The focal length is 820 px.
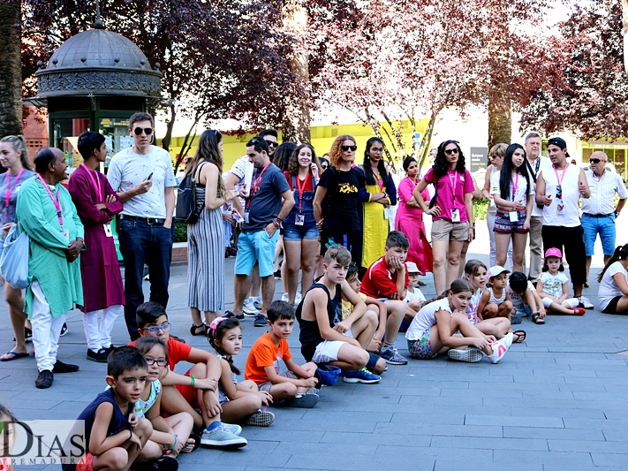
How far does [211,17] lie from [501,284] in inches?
363

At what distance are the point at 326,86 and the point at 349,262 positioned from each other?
51.2ft

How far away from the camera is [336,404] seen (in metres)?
5.77

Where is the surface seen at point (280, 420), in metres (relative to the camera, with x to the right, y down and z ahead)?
(-0.22, 1.20, 5.37)

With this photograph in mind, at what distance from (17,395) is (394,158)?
25.8 m

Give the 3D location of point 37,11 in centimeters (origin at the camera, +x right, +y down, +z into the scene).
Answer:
(-502, -407, 1502)

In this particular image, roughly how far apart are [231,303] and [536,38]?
16411mm

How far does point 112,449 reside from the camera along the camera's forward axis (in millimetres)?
3989

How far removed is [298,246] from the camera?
875 centimetres

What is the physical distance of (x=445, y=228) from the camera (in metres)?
9.19

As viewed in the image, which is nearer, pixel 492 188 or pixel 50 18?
pixel 492 188

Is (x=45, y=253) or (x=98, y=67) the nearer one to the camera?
(x=45, y=253)

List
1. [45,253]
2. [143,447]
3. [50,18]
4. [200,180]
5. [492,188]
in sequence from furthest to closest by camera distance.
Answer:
[50,18], [492,188], [200,180], [45,253], [143,447]

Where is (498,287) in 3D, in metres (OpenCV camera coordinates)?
(1.88, 0.53, 8.38)

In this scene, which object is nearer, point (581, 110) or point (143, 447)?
point (143, 447)

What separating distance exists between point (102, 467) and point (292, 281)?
193 inches

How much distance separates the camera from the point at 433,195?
32.0 ft

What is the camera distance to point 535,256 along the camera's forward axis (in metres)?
10.2

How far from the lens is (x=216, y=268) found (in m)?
7.84

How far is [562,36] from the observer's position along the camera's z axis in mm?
27774

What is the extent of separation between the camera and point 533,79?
23.5 m

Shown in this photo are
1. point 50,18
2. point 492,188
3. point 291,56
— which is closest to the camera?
point 492,188

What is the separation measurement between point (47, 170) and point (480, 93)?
18264mm
